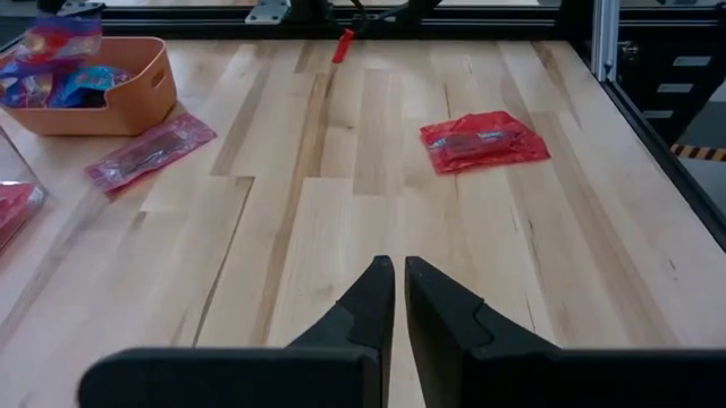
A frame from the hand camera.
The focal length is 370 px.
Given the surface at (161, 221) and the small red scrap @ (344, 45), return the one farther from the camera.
The small red scrap @ (344, 45).
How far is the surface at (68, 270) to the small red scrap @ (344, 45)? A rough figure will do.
39 cm.
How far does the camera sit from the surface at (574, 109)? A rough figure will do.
39 cm.
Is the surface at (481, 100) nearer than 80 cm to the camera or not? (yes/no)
Yes.
